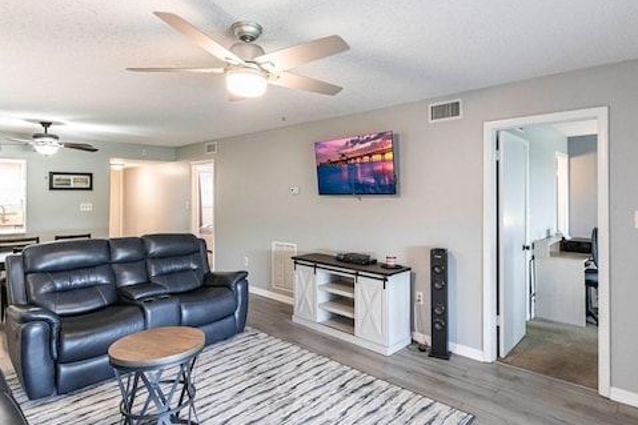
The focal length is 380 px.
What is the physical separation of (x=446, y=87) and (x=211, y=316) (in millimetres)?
3054

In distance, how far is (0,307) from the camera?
4642mm

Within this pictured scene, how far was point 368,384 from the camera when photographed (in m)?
3.01

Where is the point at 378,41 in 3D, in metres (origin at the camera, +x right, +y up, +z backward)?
(0.38, 1.08, -2.31)

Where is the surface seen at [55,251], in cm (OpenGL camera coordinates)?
(-236, -34, -349)

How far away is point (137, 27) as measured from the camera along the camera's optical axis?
2.14 meters

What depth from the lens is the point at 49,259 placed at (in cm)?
343

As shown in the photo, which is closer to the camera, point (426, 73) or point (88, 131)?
point (426, 73)

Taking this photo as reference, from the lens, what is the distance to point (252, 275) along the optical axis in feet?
19.3

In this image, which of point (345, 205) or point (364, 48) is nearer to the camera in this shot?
point (364, 48)

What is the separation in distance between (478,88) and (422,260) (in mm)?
1708

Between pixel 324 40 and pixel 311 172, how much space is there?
3.22 meters

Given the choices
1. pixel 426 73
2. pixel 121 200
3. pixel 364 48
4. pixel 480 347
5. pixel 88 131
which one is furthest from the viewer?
pixel 121 200

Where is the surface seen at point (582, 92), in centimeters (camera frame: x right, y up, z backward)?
(201, 91, -275)

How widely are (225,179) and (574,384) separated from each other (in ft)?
17.0

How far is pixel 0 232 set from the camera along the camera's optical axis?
5.88m

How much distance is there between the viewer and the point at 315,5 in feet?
6.13

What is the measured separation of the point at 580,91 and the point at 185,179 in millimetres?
6169

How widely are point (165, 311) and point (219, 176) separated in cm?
332

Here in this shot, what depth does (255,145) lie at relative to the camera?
18.6ft

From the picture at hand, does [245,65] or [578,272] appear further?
[578,272]

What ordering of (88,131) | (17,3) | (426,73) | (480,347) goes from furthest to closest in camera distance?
(88,131) > (480,347) > (426,73) > (17,3)

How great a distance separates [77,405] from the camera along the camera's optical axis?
109 inches
